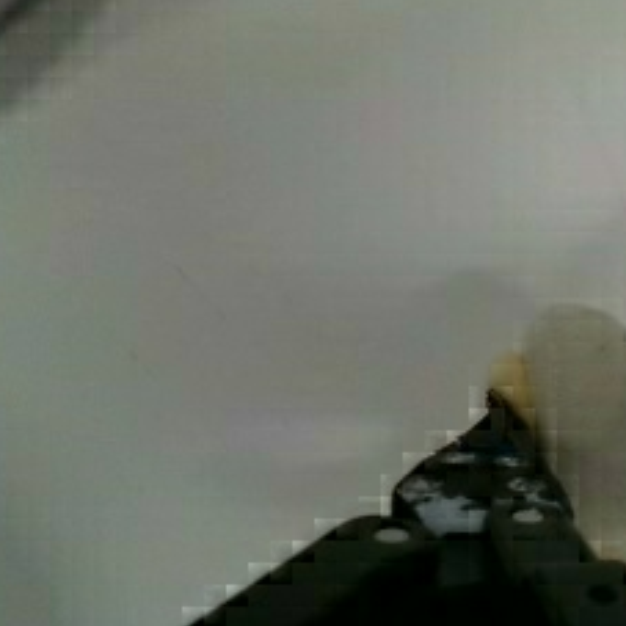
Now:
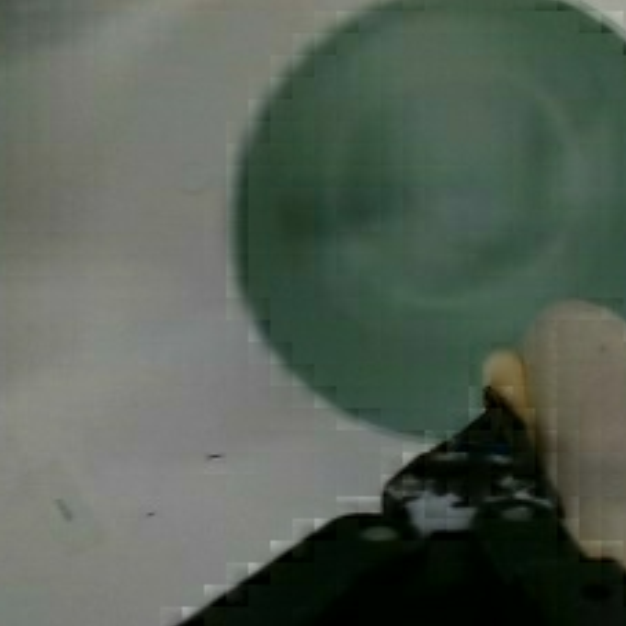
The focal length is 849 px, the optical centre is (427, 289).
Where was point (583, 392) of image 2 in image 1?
moved
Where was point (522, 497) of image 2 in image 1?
on the gripper
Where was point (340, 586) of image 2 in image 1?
on the gripper
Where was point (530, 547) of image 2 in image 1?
on the gripper
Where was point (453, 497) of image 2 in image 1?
on the gripper
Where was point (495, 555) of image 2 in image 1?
on the gripper
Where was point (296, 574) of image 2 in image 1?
on the gripper
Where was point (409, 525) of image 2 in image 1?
on the gripper
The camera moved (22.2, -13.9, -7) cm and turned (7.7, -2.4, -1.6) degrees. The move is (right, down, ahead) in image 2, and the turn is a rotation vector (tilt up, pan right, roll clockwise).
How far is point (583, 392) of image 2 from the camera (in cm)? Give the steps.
Match in image 1: it moved, so can't triangulate
Depth ≈ 17.0 cm
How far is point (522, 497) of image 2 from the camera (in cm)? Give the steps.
Match in image 1: it moves with the camera, so can't triangulate
Depth ≈ 12.1 cm
